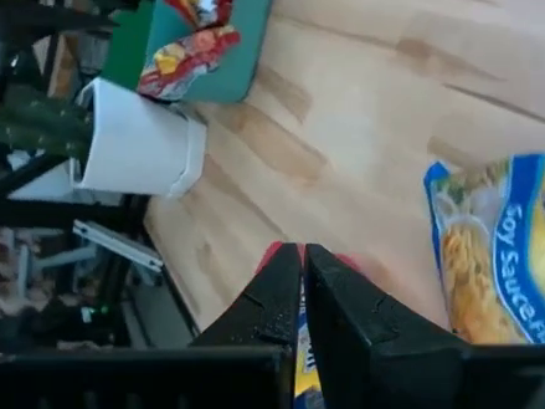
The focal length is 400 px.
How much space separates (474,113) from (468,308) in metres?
0.122

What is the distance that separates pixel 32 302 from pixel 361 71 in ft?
9.045

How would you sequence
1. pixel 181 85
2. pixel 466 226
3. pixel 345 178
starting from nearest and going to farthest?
1. pixel 466 226
2. pixel 345 178
3. pixel 181 85

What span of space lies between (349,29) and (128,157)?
0.282 metres

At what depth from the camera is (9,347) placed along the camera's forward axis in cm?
67.3

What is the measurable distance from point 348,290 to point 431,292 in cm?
21.8

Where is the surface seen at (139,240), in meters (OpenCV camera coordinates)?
(-0.223, 0.060, 0.676)

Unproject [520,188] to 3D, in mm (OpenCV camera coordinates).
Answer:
(124, -8, 202)

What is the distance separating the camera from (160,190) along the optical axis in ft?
1.744

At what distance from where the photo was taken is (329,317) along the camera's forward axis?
0.076m

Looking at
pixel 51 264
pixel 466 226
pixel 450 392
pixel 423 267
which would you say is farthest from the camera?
pixel 51 264

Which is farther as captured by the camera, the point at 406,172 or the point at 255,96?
the point at 255,96

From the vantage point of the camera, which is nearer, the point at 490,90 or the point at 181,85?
the point at 490,90

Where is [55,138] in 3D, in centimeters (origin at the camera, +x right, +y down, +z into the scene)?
(-24.5, -7.4, 45.1)

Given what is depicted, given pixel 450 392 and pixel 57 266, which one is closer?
pixel 450 392

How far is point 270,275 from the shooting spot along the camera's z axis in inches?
3.34

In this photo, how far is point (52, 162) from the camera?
0.534m

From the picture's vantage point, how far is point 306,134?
0.380 meters

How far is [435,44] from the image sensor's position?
0.280 m

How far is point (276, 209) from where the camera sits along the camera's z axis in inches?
15.96

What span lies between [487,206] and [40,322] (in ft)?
2.425

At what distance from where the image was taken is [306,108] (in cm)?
38.2

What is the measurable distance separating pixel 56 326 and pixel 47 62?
114.5cm
